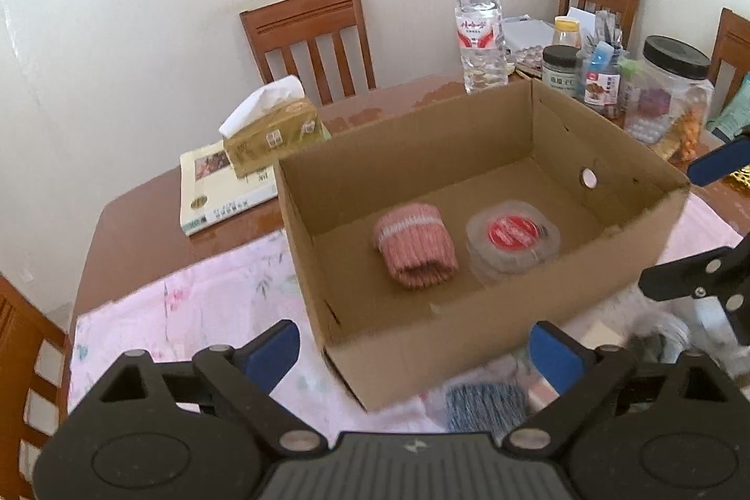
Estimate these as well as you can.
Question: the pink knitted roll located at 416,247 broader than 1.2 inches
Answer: Yes

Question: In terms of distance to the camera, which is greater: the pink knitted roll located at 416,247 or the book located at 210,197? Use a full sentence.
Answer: From the camera's viewpoint, the farther of the pink knitted roll located at 416,247 and the book located at 210,197 is the book.

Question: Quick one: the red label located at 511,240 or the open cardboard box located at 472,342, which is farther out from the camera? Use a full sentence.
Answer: Between the red label located at 511,240 and the open cardboard box located at 472,342, the one that lies farther from the camera is the red label.

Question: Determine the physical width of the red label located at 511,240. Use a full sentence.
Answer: The estimated width of the red label located at 511,240 is 1.8 inches.

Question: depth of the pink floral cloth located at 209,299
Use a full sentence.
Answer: The camera's distance to the pink floral cloth located at 209,299 comes out to 14.3 inches.

